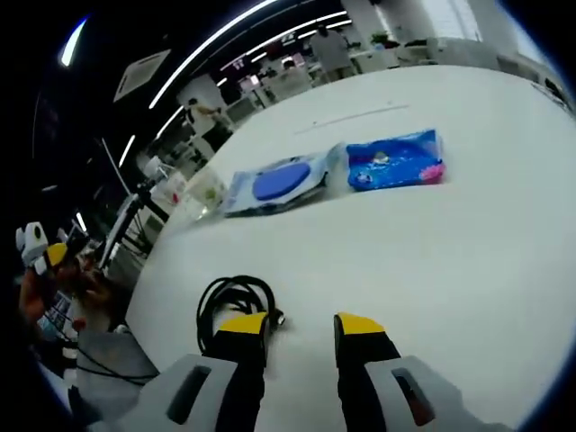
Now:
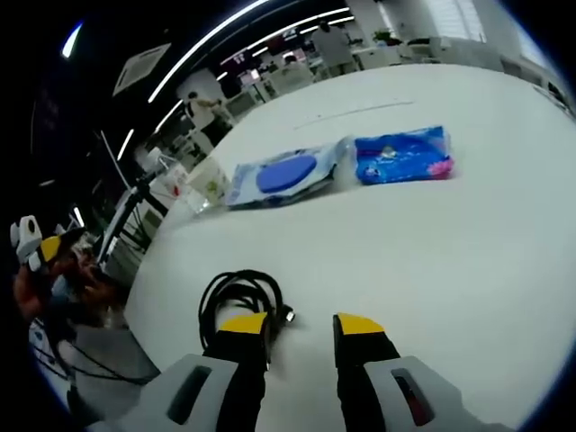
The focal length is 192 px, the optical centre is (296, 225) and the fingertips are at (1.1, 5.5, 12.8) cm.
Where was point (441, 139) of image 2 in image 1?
[433, 142]
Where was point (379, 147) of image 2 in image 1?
[371, 153]
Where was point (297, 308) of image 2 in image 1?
[289, 311]
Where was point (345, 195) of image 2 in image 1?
[338, 201]
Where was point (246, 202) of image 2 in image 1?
[241, 209]
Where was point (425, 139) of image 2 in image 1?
[418, 143]
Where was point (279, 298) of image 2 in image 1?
[271, 302]
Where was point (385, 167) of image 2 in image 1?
[377, 173]
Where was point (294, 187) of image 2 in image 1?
[288, 195]
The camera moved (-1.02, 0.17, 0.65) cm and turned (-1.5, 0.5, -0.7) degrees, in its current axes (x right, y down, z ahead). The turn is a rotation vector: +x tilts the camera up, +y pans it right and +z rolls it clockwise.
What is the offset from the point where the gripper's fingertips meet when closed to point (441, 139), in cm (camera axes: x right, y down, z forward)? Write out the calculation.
Same point in image 1: (433, 142)
Lens distortion: too large to triangulate
Estimated depth ≈ 17.5 cm
Right of the camera ≈ 18.6 cm
Down from the camera ≈ -11.1 cm
From the fingertips = (right, down, depth) − fingertips = (18.6, -11.1, 17.5) − (1.1, 5.5, 12.8) = (17.5, -16.6, 4.7) cm
Between the fingers? no
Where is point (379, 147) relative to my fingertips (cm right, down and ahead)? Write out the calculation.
Same point in image 1: (371, 153)
Lens distortion: too large to triangulate
Estimated depth ≈ 22.5 cm
Right of the camera ≈ 11.1 cm
Down from the camera ≈ -10.5 cm
From the fingertips = (right, down, depth) − fingertips = (11.1, -10.5, 22.5) − (1.1, 5.5, 12.8) = (10.0, -16.0, 9.7) cm
Between the fingers? no
